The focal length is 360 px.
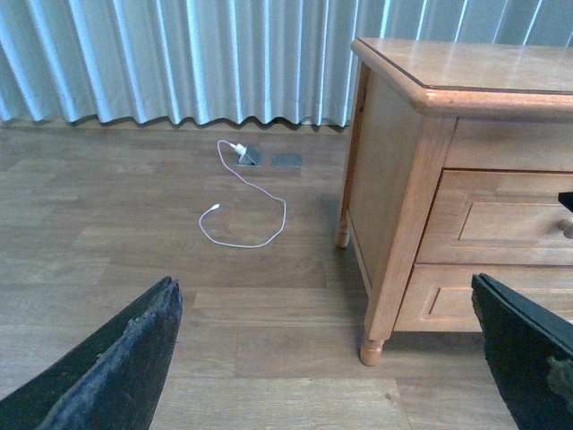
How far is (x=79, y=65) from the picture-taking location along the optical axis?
64.84 inches

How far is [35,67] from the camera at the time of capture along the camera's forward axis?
1.653 meters

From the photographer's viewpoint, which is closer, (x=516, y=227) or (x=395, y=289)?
(x=516, y=227)

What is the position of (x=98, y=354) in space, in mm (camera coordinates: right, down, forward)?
(-36, 26, 68)

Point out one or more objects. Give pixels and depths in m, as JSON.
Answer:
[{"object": "drawer", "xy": [501, 219], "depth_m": 0.471}]

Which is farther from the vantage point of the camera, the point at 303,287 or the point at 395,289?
the point at 303,287

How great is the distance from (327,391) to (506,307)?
2.047ft

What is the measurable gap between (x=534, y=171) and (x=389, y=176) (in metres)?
0.178

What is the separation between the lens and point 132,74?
1.638 meters

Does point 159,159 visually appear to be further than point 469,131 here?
Yes

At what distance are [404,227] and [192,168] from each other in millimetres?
1111

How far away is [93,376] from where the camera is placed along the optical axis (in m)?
0.063

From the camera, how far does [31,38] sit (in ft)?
5.178

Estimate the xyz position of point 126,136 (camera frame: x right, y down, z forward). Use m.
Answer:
(-0.780, -0.408, 1.737)

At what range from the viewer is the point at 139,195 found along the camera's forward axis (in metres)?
1.233

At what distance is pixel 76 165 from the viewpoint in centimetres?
144.2

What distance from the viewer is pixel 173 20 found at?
1.532 metres

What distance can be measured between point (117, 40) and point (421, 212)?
1.628 meters
